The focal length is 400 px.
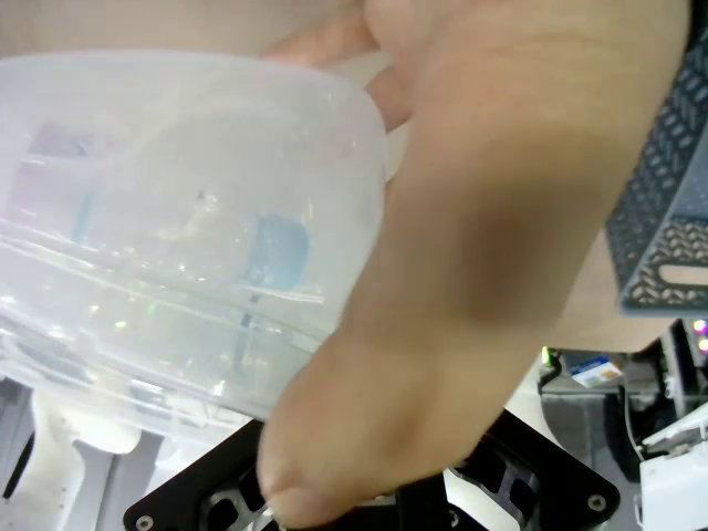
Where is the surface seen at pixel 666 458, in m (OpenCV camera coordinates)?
(1.258, 0.744, 1.138)

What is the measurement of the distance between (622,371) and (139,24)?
2020 mm

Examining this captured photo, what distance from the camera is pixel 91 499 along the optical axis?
96.12 inches

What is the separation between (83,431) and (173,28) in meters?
0.741

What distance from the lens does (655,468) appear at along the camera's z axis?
1153 millimetres

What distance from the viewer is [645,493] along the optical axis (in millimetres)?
1126

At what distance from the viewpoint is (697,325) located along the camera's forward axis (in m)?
1.553

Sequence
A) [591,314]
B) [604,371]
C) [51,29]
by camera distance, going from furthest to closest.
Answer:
[604,371] > [591,314] > [51,29]

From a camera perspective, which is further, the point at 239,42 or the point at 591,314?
the point at 591,314

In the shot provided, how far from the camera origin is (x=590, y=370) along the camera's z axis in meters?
1.528

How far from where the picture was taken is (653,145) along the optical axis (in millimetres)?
220

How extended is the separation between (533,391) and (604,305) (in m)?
0.231

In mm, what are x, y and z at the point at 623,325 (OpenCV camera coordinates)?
(403, 78, 506)

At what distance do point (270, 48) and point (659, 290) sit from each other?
393 mm

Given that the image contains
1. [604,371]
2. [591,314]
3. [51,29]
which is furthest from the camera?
[604,371]

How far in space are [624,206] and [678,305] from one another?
11.2cm

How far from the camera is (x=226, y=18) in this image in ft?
0.821

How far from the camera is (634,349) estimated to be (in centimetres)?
55.4

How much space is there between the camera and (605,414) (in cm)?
226.5

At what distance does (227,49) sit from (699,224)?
0.502 metres

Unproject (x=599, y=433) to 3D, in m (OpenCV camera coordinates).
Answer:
(1.659, 1.080, 2.224)
